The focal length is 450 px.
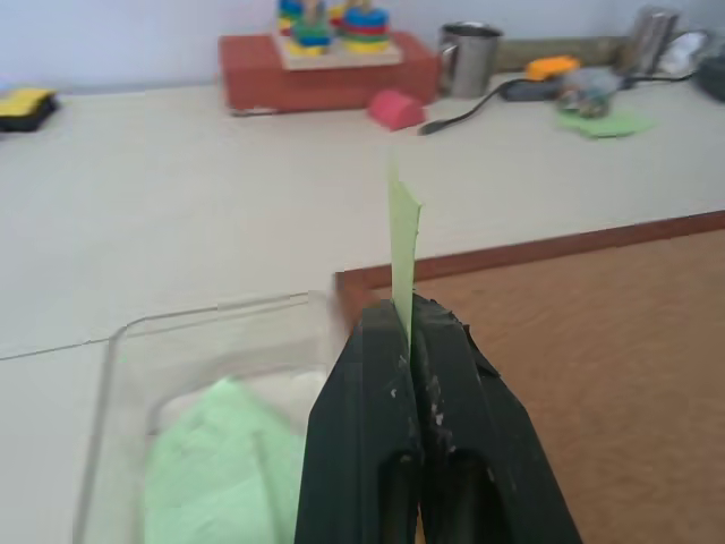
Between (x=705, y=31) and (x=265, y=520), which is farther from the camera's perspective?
(x=705, y=31)

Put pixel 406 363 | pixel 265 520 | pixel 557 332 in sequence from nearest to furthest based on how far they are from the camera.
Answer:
1. pixel 406 363
2. pixel 265 520
3. pixel 557 332

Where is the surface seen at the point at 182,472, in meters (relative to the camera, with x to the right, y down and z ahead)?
(-0.082, 0.090, 0.200)

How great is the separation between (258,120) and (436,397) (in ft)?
1.70

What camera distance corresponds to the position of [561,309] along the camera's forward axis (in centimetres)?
29.8

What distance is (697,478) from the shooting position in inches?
8.31

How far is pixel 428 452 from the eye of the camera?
60 millimetres

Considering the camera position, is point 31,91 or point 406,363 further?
point 31,91

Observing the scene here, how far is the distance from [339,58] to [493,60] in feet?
0.73

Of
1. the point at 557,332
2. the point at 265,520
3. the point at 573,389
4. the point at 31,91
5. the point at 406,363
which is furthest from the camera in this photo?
the point at 31,91

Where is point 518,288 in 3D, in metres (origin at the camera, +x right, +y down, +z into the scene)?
(0.111, 0.010, 0.317)

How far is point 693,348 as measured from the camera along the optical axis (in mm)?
272

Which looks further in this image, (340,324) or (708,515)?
(340,324)

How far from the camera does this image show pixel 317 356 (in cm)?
26.5

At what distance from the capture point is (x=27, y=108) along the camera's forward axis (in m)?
0.49

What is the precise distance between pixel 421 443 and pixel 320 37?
53.8 centimetres

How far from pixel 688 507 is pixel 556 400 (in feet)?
0.23

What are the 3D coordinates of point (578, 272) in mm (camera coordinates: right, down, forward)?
(161, -2, 329)

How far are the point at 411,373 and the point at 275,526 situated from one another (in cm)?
15.1

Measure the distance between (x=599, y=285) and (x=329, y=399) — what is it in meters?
0.31

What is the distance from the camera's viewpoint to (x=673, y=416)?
236 millimetres

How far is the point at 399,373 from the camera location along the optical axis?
67 mm

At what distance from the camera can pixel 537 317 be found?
11.53 inches
